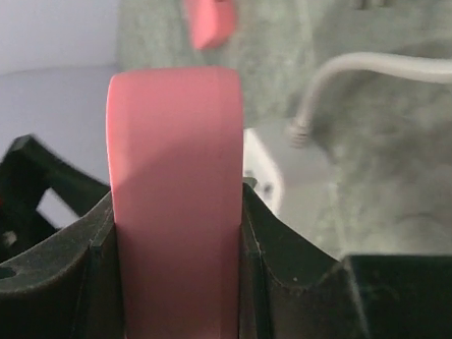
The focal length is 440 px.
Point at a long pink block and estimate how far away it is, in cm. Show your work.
Pixel: (175, 107)
Edges: (116, 224), (239, 224)
Size in the image = 239 − 116 = 123 px
Physical size ≈ 2.9 cm
Distance from the camera = focal length × physical size / size in the image = 440 × 2.9 / 123 = 10.4 cm
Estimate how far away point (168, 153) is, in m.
0.099
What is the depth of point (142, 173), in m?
0.100
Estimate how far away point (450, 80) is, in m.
0.140
